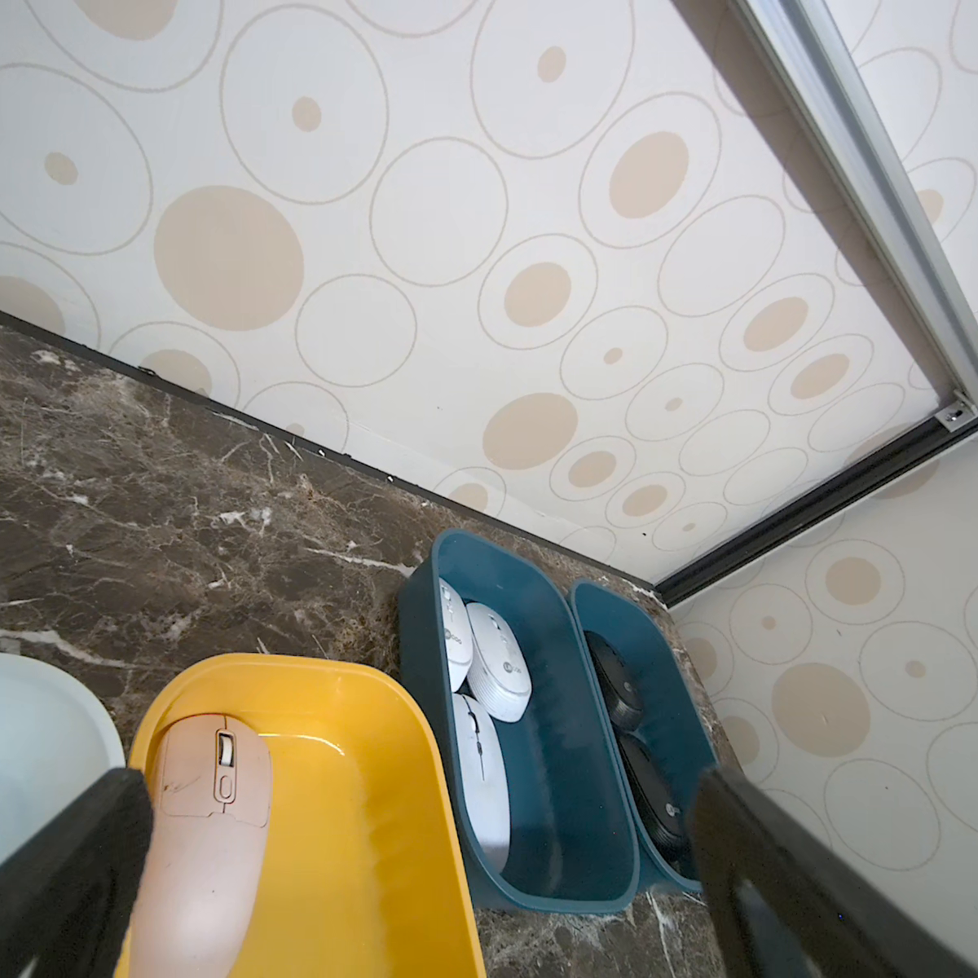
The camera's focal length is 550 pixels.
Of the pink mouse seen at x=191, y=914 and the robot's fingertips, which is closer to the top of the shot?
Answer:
The robot's fingertips.
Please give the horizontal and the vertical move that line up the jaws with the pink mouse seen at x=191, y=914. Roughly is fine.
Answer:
Left: 9cm, down: 16cm.
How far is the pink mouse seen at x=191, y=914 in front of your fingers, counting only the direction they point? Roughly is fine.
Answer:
Roughly 7cm.
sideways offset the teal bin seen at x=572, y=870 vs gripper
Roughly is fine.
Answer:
Right: 11cm.
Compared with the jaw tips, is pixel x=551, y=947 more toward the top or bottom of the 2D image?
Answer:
Bottom.
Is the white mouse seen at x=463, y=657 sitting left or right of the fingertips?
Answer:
Right.
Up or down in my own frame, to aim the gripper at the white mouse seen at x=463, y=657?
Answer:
Down.
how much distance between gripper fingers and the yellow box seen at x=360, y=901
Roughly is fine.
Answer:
Roughly 27cm.
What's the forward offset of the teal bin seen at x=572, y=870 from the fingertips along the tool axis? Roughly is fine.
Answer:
Roughly 17cm.
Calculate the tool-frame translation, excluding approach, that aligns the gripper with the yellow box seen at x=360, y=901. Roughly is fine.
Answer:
Left: 3cm, down: 24cm.
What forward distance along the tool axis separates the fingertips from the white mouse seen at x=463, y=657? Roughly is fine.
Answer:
Roughly 26cm.
